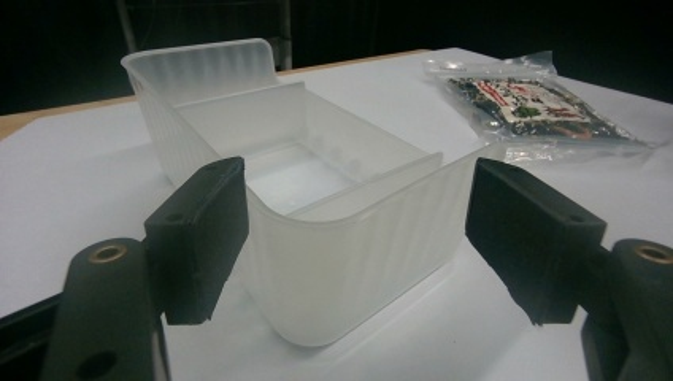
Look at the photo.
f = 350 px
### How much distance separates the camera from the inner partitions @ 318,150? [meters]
0.321 meters

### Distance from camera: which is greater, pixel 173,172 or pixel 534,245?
pixel 173,172

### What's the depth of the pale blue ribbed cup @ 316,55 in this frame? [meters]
I don't see a pale blue ribbed cup.

